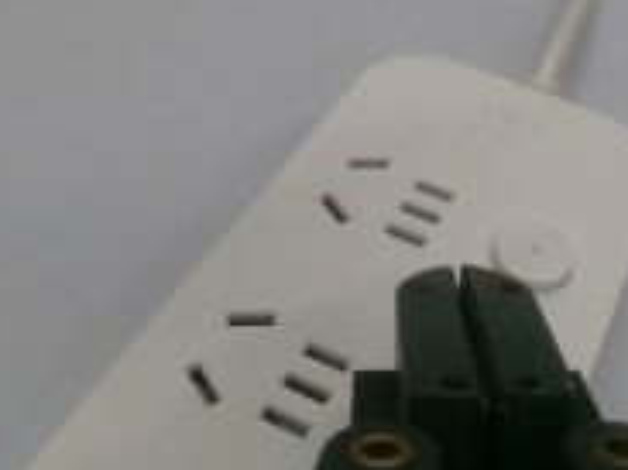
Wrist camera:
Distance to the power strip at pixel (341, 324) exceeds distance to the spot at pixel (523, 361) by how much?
4.2 centimeters.
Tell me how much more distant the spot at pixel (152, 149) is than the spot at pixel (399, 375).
11.1 centimeters.
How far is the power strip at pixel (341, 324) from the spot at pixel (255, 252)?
2.1 centimeters.
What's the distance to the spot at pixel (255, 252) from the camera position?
13.2 centimeters.
